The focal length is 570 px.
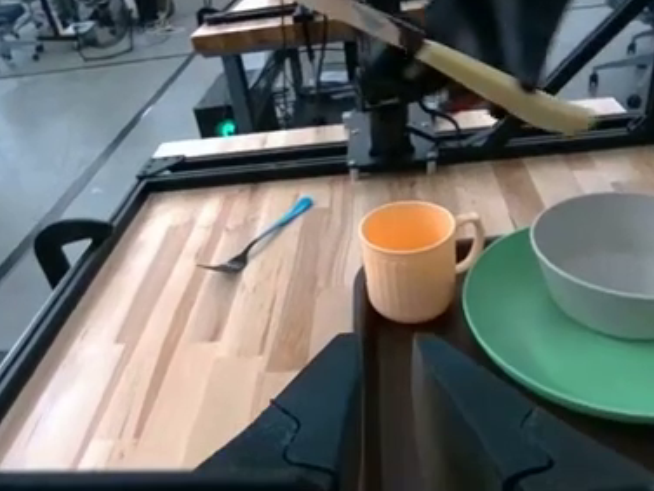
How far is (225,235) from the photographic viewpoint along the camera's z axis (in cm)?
71.8

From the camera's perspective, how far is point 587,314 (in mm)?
463

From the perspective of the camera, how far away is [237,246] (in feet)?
2.277

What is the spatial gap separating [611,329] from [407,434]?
0.191 metres

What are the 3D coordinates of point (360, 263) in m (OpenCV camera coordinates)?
(0.038, 0.021, 0.629)

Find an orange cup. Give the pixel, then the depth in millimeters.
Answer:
(411, 260), 476 millimeters

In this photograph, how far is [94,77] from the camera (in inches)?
184.32

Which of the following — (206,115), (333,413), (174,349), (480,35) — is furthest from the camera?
(206,115)

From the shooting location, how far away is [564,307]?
0.488 m

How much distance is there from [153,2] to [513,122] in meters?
5.590

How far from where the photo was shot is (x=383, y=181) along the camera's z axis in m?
0.778

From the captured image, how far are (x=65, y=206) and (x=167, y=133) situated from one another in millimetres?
845

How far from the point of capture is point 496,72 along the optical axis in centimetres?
30.2

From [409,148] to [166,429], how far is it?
0.502 metres

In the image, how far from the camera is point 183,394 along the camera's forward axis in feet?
1.653

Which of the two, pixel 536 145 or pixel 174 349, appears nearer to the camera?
pixel 174 349

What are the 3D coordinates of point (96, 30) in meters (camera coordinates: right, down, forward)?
(-2.165, -2.018, 5.402)

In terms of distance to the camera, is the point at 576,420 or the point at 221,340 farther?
the point at 221,340
